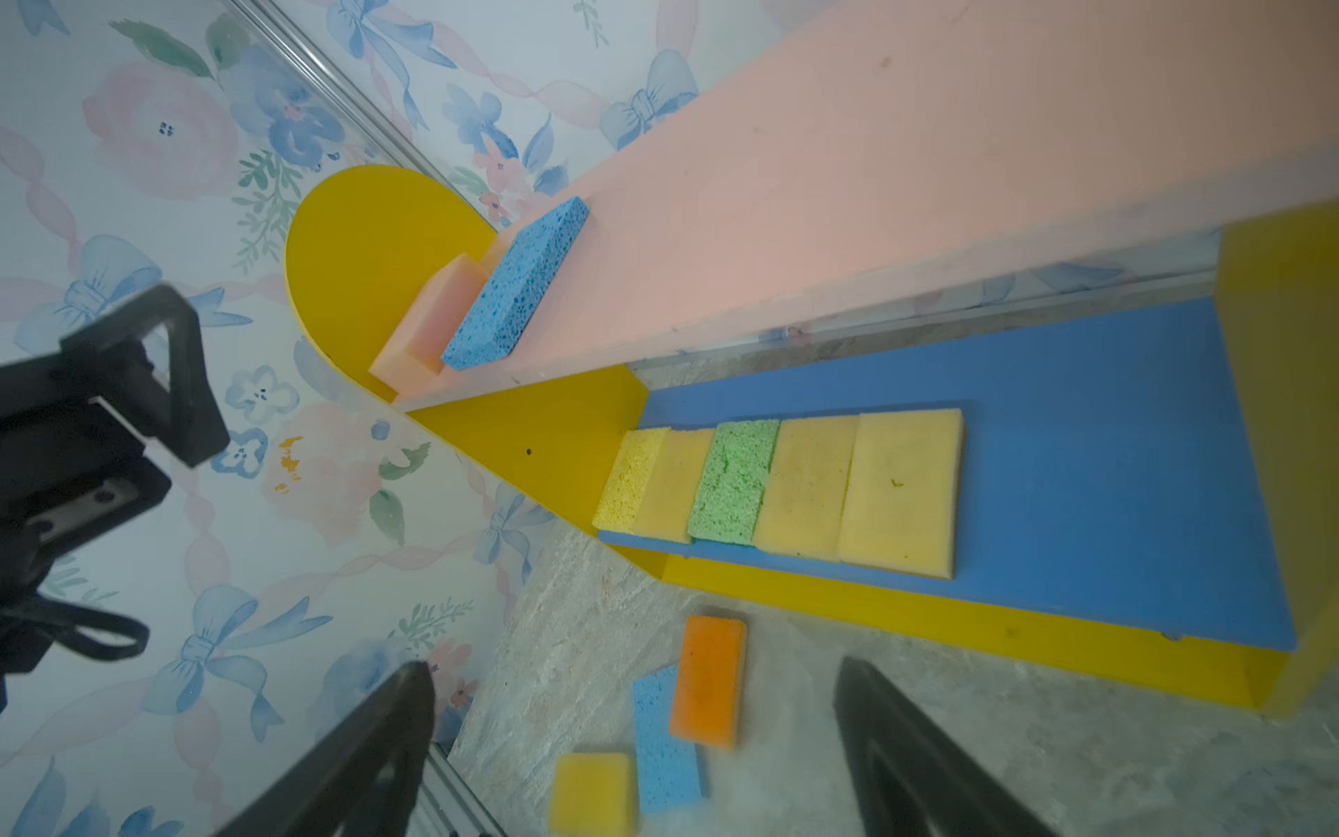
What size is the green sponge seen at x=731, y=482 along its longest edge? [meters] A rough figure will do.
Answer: Somewhere around 0.12 m.
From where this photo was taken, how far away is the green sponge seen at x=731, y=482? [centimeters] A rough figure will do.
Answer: The green sponge seen at x=731, y=482 sits about 44 cm away.
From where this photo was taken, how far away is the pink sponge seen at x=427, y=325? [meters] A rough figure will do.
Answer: 0.35 m or so.
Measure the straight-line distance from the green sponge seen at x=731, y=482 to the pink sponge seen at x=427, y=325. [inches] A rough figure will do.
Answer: Somewhere around 11 in.
